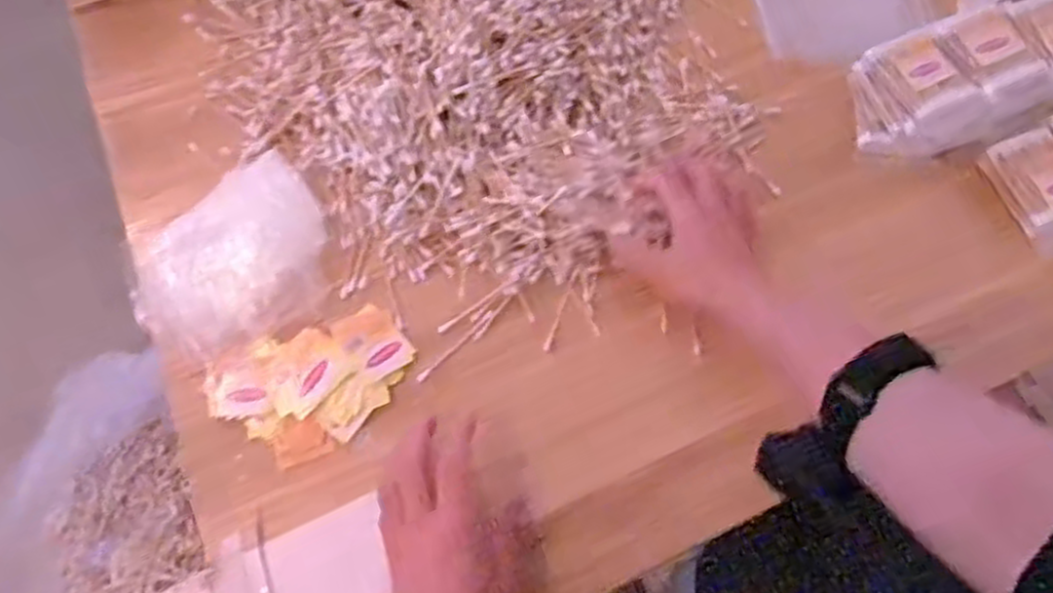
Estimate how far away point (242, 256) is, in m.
0.546
